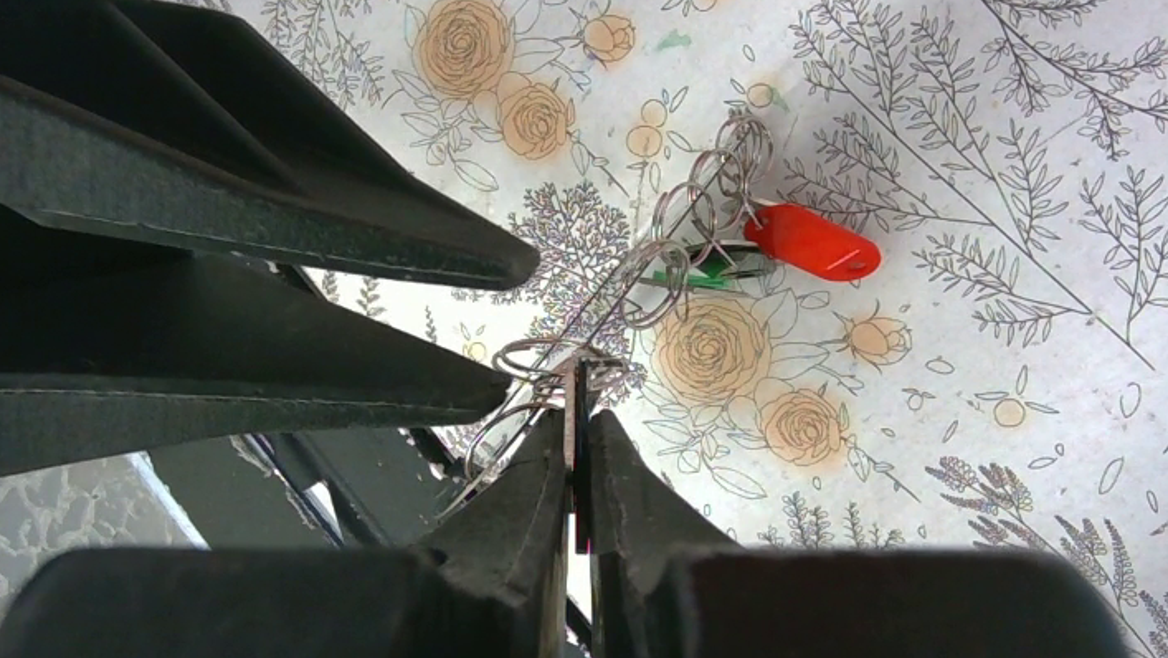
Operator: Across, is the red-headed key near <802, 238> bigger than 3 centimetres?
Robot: no
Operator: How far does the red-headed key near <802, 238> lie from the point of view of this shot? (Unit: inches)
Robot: 8.8 inches
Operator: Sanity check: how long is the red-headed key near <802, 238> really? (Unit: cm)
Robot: 4.0 centimetres
